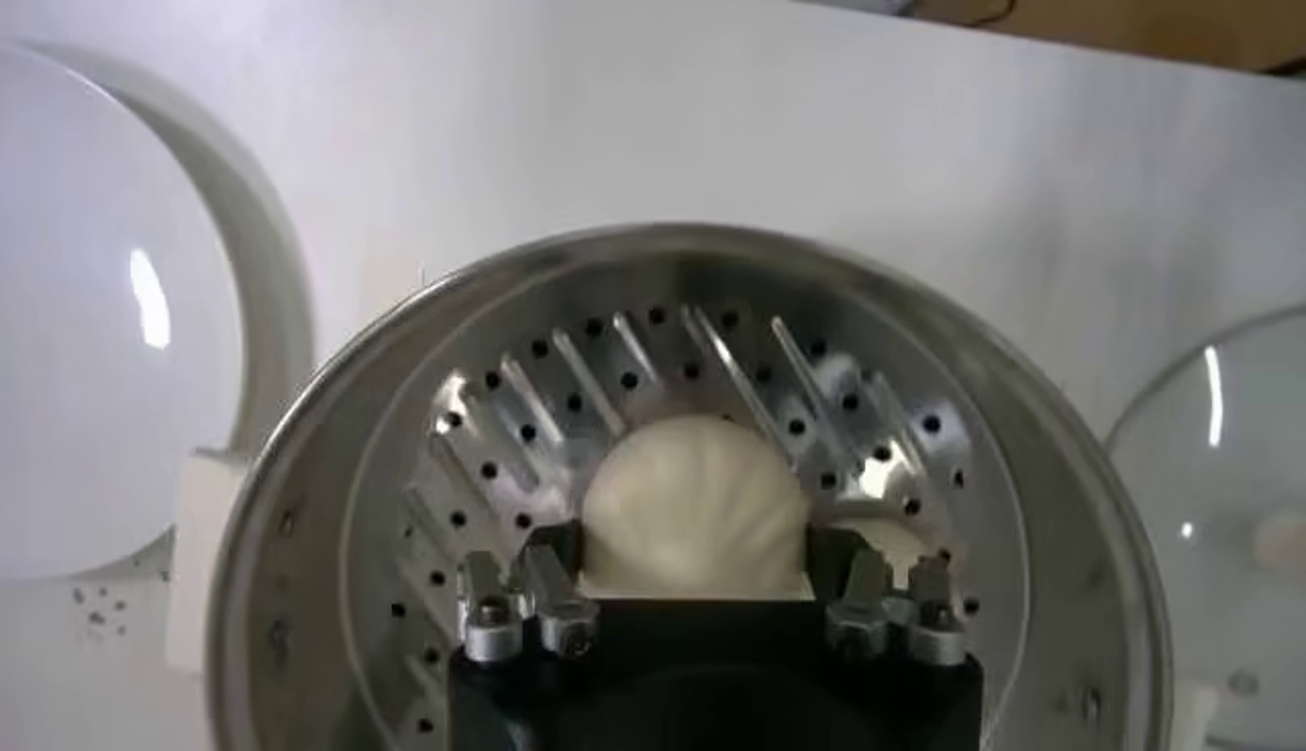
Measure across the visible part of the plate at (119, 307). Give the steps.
True size ≈ 27.4 cm
Edges: (122, 107), (122, 556)
Size in pixels = 556 - 107 = 449 px
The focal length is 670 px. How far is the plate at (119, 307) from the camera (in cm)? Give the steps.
Depth = focal length * true size / size in pixels = 670 * 27.4 / 449 = 40.9 cm
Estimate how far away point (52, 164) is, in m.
0.392
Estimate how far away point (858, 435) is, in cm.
25.7
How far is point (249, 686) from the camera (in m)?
0.218
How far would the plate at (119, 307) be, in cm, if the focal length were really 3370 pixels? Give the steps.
Depth = focal length * true size / size in pixels = 3370 * 27.4 / 449 = 205.7 cm
